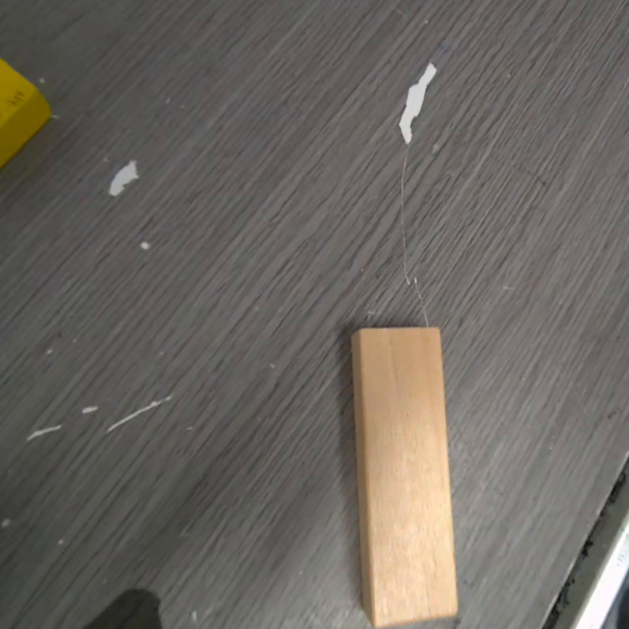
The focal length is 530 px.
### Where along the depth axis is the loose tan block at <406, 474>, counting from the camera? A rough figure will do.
Estimated at 18 cm.

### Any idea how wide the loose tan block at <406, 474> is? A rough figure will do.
About 3 cm.

